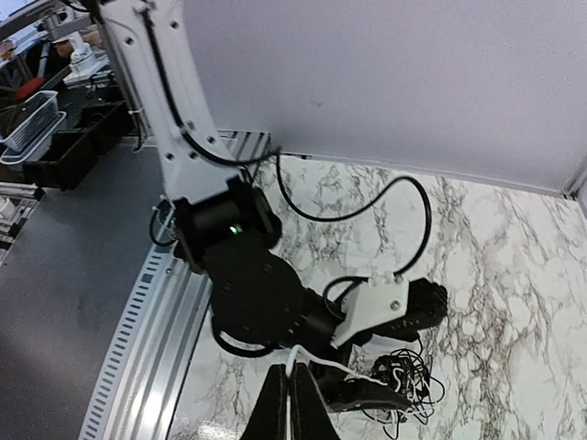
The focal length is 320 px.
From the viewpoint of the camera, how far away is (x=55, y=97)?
1079mm

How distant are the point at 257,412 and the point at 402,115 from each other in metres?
0.581

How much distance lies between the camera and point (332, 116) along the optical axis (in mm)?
586

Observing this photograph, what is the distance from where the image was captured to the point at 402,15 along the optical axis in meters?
0.403

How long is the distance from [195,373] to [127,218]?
313mm

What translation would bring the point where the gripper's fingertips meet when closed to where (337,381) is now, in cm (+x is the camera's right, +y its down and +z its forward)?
(4.1, 8.4, 14.2)

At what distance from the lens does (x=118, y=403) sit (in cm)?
33.0

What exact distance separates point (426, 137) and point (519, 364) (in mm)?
439

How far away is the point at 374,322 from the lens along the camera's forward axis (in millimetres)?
216

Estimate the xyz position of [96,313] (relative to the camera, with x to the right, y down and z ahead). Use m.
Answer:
(-0.293, 0.148, 0.415)

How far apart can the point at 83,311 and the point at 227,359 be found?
0.832ft

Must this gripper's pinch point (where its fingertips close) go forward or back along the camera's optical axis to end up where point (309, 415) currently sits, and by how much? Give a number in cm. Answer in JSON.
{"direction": "back", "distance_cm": 2.9}

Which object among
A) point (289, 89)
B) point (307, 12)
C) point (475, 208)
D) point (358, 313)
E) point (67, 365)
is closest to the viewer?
point (358, 313)

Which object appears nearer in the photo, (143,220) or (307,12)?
(307,12)

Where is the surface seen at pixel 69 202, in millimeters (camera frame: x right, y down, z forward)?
(-464, -33, 568)

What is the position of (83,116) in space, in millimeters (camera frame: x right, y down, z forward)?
(-514, -256, 664)

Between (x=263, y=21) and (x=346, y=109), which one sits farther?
(x=346, y=109)

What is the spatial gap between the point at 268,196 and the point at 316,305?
308mm

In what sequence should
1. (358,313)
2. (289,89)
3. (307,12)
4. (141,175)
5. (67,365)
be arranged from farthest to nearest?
(141,175), (289,89), (307,12), (67,365), (358,313)

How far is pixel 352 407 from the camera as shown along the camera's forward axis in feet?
0.784

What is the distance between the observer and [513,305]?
1.246ft

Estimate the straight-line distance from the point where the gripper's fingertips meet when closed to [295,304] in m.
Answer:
0.092

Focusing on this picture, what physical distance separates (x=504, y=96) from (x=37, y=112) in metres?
1.587

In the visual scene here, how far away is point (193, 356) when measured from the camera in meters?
0.375

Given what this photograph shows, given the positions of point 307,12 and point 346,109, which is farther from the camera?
point 346,109

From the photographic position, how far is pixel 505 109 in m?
0.470

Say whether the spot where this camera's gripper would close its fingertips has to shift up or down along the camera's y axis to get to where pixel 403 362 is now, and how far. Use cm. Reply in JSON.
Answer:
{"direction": "down", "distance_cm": 13.0}
